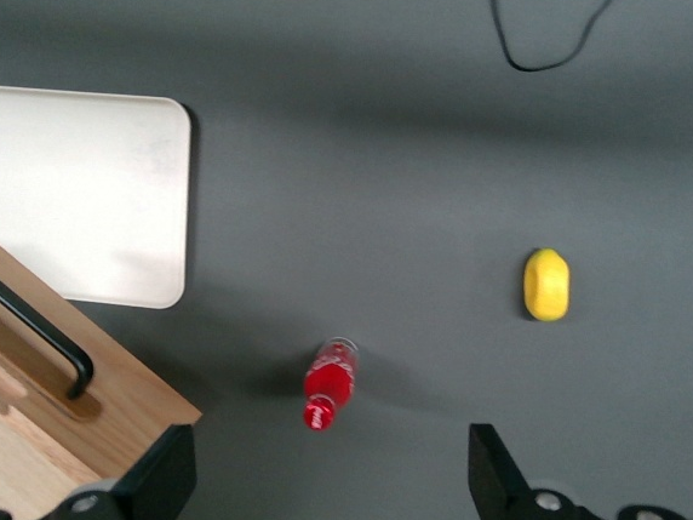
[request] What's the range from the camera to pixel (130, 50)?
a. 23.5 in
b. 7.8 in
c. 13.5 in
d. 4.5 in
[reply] a.
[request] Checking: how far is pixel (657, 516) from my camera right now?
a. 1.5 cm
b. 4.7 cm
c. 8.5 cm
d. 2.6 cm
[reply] c.
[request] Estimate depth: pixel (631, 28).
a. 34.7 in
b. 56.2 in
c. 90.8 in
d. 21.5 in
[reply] d.
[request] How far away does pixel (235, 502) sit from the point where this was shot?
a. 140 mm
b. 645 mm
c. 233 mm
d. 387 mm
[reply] b.
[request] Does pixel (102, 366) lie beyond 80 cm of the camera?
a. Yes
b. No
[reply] b.
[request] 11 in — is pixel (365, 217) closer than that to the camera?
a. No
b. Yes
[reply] a.
